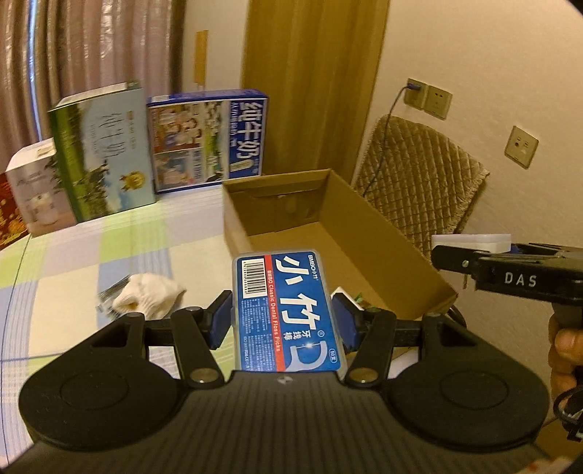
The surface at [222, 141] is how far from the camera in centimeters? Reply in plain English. Roughly 60.8 cm.
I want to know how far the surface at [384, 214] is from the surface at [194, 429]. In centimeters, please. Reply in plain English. The distance is about 92.6 cm.
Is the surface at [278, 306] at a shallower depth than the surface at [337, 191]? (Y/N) Y
